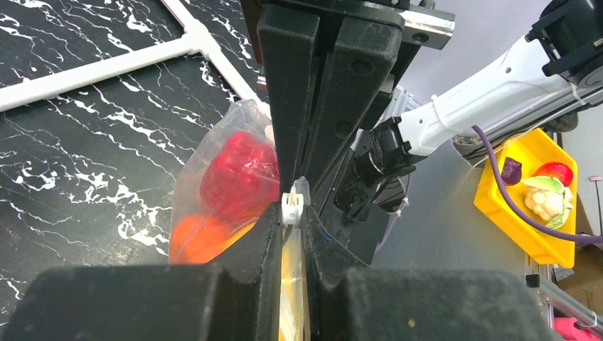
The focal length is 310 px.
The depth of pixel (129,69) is 47.0 centimetres.
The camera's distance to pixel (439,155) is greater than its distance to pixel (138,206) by 31.0 centimetres.
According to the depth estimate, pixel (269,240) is 9.6 centimetres from the camera.
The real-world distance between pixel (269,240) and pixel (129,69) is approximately 48.4 centimetres.
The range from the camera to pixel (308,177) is 15.8 centimetres.
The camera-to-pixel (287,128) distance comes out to 14.5 centimetres.
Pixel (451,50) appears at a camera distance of 64.1 centimetres.
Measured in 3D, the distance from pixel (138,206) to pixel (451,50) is 66.0 centimetres.
